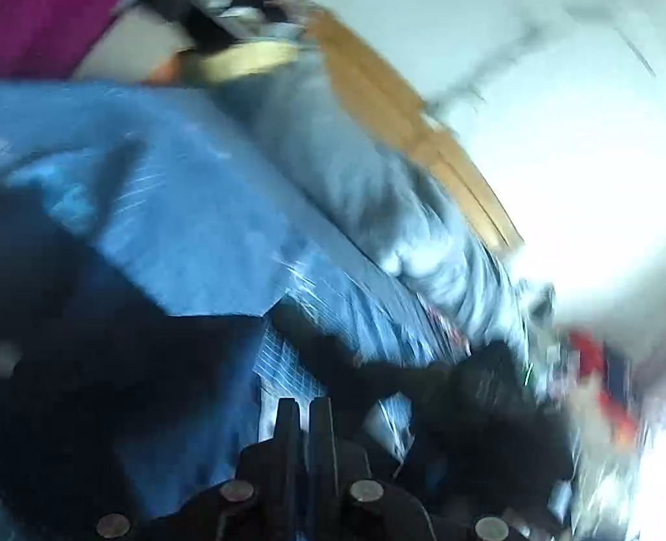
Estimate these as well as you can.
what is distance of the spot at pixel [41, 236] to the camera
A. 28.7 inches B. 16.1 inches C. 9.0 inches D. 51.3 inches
C
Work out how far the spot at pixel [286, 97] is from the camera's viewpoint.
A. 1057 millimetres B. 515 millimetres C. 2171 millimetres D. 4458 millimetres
A
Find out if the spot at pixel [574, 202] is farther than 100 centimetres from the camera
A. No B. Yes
B
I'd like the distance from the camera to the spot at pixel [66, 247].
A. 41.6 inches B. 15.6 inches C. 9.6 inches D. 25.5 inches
C
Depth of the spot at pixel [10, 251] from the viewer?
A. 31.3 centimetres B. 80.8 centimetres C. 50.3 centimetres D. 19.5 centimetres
D
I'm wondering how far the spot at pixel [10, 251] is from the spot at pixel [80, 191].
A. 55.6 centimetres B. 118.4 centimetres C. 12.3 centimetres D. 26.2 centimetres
C
